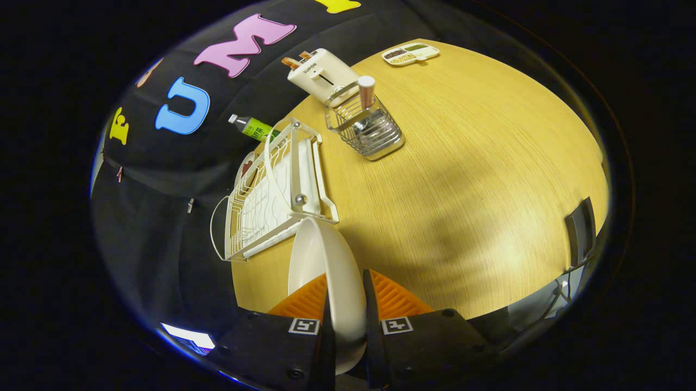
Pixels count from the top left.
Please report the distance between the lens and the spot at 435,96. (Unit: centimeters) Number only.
22.3
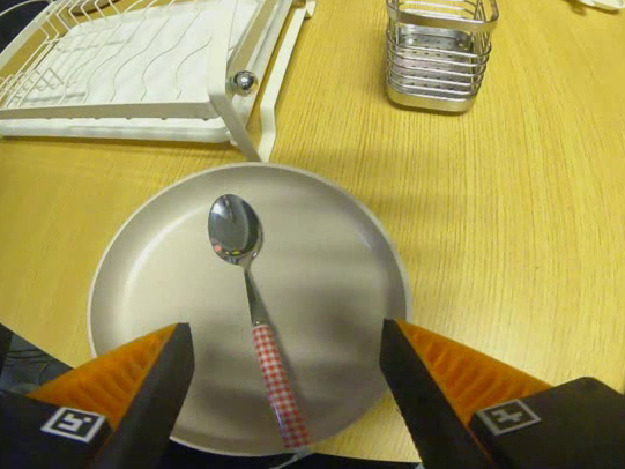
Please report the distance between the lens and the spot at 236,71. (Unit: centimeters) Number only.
20.4
